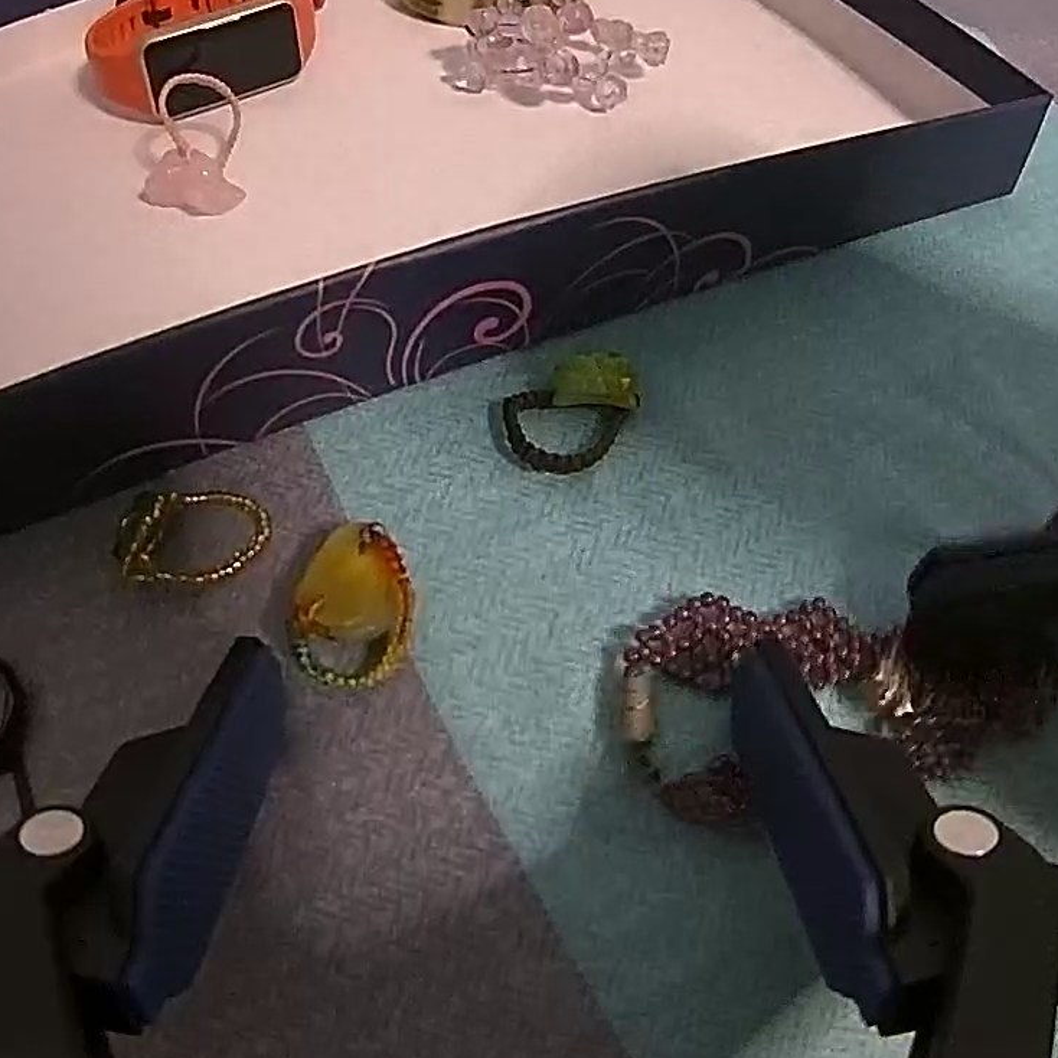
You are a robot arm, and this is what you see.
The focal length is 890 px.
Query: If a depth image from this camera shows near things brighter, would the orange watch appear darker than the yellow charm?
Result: yes
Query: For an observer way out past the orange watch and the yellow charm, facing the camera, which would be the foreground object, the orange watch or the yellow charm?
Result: the orange watch
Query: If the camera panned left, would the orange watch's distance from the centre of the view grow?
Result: no
